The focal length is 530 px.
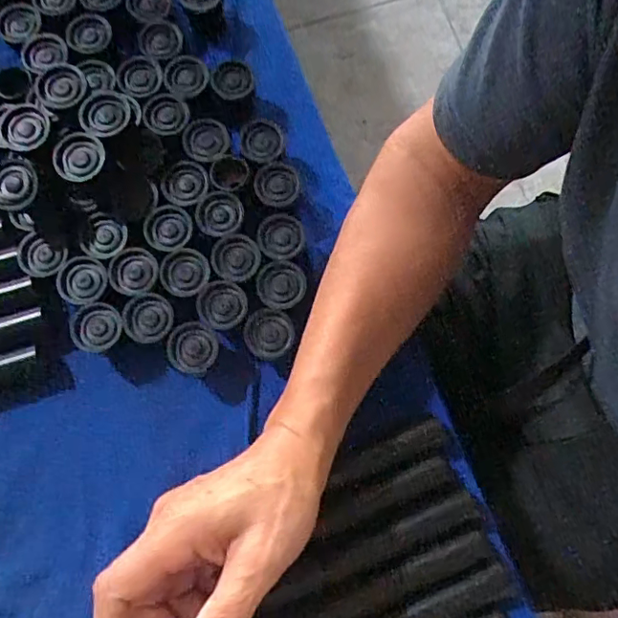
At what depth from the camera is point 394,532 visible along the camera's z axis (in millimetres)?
360

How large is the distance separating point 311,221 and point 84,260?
163 mm

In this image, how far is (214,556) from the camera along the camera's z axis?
26.6 centimetres

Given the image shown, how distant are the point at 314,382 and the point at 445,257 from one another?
0.131 m

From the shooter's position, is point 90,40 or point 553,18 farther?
point 90,40

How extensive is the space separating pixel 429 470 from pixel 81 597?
0.838ft

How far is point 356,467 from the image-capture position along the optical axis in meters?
0.367

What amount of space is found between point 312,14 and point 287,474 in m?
1.008

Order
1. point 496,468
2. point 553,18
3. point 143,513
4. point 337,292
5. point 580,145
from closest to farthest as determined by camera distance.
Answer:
point 553,18
point 580,145
point 337,292
point 143,513
point 496,468

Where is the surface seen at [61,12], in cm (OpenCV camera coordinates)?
(-18.3, -21.9, 39.5)

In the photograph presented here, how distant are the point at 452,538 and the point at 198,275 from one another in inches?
9.86

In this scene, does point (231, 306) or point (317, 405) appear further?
point (231, 306)

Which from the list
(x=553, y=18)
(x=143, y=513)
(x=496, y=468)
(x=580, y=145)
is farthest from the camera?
(x=496, y=468)

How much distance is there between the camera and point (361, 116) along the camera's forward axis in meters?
1.123

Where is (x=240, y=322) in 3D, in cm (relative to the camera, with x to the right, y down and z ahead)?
(-4.8, 1.0, 37.2)

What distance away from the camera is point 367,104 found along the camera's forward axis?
3.676ft

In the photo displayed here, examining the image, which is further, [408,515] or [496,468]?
[496,468]

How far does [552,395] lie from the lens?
450mm

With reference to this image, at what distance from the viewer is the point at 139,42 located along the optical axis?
40.4 centimetres

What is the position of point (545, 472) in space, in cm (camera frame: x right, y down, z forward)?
(20.5, 14.1, 46.1)

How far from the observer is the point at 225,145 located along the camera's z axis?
0.396 m

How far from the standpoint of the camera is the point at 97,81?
1.309ft

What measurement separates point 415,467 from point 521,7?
284 mm
